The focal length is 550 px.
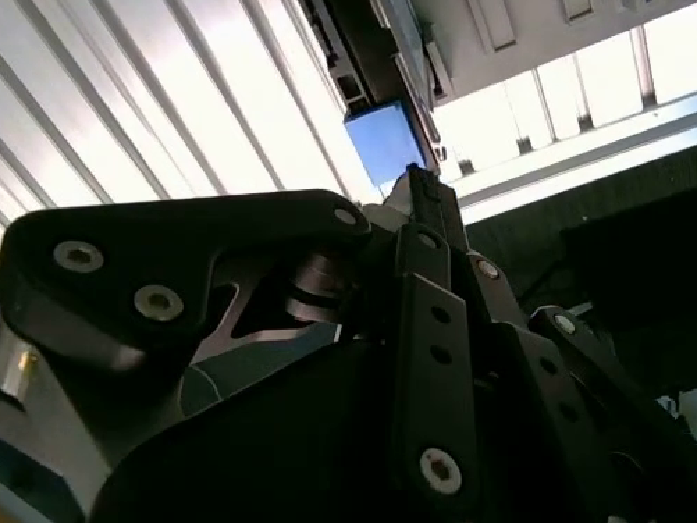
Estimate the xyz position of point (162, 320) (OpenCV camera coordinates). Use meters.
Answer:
(-0.025, 0.008, 0.077)

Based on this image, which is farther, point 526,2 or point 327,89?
point 327,89

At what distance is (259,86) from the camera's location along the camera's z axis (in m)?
0.340

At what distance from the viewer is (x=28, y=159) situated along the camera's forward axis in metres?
0.379

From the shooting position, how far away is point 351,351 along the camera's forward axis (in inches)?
3.55

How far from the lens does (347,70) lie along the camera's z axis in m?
0.178

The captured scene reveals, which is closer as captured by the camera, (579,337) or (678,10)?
(579,337)

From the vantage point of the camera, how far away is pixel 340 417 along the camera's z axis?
78 millimetres

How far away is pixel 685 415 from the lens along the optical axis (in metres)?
1.473

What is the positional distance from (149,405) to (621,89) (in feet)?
1.095

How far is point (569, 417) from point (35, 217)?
0.086 metres

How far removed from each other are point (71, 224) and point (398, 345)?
0.171 ft

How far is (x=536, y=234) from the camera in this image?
4.275 ft

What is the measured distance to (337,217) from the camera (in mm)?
116

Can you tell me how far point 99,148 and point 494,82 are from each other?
0.258 m

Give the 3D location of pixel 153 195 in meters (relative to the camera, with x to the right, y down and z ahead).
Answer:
(-0.135, -0.046, 0.390)

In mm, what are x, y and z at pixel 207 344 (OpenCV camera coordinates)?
(-25, 14, 99)

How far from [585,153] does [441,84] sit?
4.89 inches

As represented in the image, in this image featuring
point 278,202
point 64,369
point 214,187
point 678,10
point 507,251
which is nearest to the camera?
point 64,369

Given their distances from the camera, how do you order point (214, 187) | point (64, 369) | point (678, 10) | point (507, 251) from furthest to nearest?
point (507, 251), point (214, 187), point (678, 10), point (64, 369)

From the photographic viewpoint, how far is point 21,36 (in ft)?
1.092

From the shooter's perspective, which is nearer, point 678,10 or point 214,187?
point 678,10

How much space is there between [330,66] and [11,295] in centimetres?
12.8
